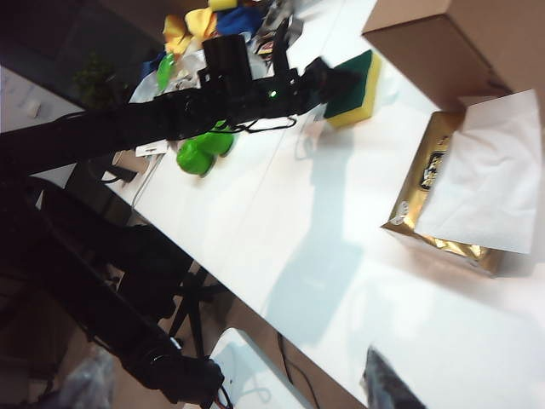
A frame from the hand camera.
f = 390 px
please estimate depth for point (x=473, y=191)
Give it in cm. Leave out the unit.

33.2

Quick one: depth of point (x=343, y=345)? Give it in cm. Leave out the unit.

44.3

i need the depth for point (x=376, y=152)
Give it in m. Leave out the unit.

0.523

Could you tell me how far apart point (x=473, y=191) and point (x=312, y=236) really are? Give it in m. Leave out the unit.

0.257

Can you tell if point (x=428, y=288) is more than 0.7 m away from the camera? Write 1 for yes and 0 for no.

0

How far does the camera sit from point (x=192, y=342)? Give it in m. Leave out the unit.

2.158

